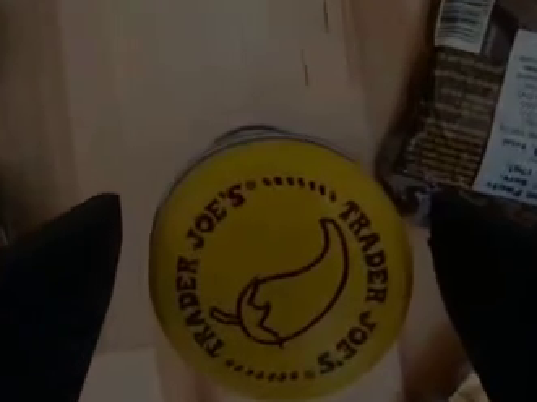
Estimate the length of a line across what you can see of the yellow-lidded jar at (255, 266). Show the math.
True size ≈ 4.7 cm
Edges: (150, 266), (411, 266)
Apparent size = 411 - 150 = 261 px
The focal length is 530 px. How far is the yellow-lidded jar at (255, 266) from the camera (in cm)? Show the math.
Depth = focal length × true size / apparent size = 530 × 4.7 / 261 = 9.5 cm
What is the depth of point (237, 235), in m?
0.09
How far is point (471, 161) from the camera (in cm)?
18.7
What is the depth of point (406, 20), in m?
0.20
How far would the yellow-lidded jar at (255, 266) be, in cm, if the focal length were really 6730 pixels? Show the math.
Depth = focal length × true size / apparent size = 6730 × 4.7 / 261 = 121.2 cm
